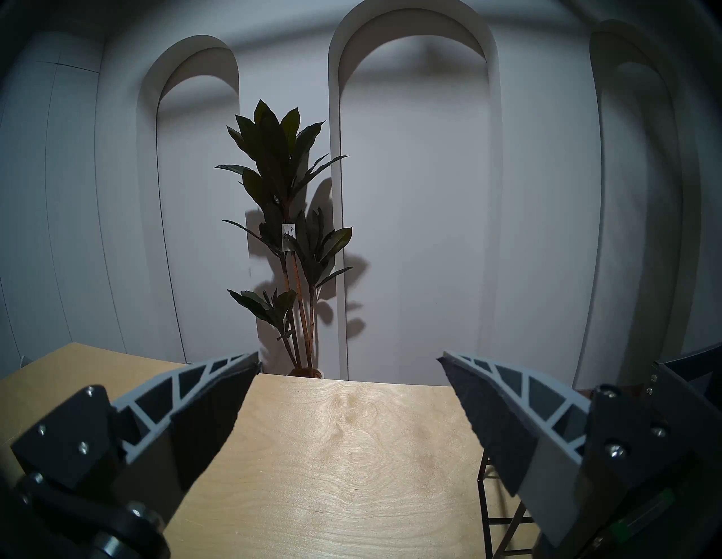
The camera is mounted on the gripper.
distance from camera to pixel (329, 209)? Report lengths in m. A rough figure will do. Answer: Pixel (329, 209) is at a depth of 1.4 m.
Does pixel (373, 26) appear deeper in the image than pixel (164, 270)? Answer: No
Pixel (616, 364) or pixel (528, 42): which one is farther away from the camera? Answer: Between pixel (616, 364) and pixel (528, 42), the more distant from the lens is pixel (616, 364).
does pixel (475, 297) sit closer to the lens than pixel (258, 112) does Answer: No
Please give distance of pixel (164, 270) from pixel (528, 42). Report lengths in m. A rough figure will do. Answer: Measured point to point, pixel (164, 270) and pixel (528, 42) are 2.5 m apart.
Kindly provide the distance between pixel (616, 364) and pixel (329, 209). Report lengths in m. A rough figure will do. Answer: Pixel (616, 364) and pixel (329, 209) are 2.0 m apart.
